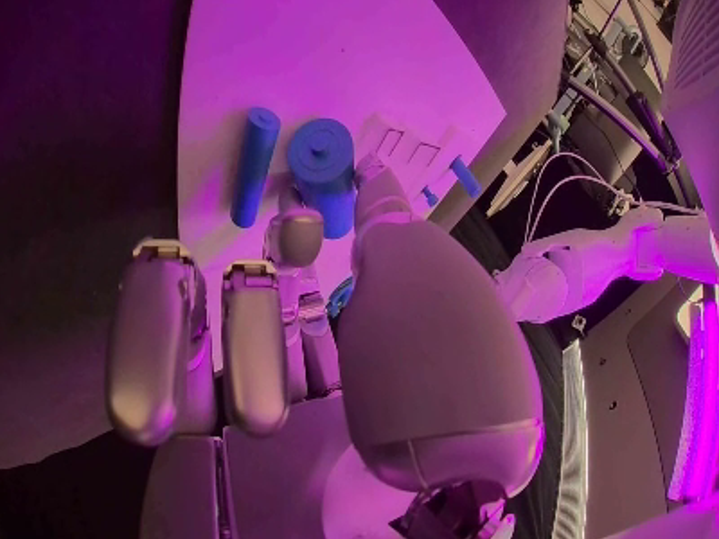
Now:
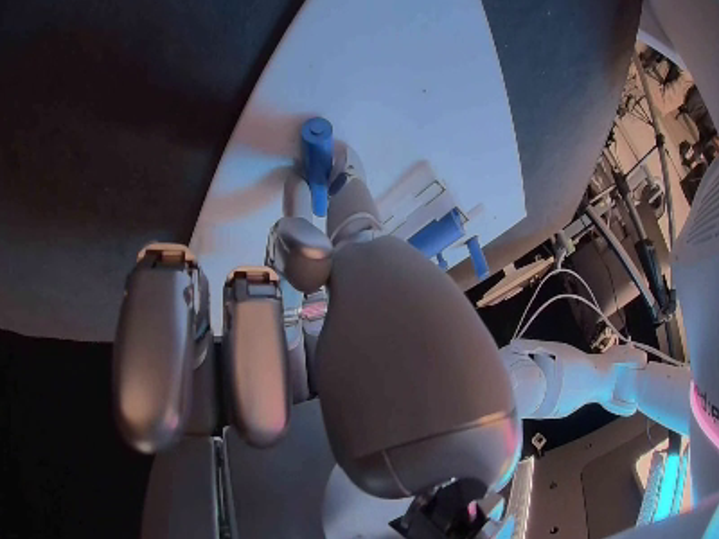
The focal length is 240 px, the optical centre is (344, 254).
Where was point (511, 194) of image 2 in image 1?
[482, 101]
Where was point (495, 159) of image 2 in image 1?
[450, 76]
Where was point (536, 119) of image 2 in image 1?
[483, 17]
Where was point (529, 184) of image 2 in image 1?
[498, 83]
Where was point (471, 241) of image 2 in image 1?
[455, 164]
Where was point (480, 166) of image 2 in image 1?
[437, 90]
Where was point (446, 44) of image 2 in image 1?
out of view
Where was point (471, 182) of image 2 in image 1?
[433, 109]
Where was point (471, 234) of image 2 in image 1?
[453, 157]
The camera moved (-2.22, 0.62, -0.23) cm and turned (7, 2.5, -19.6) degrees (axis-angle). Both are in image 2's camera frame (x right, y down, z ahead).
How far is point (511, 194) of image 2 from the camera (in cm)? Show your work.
Match in image 1: (482, 101)
Lens distortion: too large to triangulate
Depth by eye ~ 23.4 cm
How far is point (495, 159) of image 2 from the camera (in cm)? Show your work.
Match in image 1: (450, 76)
Lens distortion: too large to triangulate
Depth by eye ~ 16.9 cm
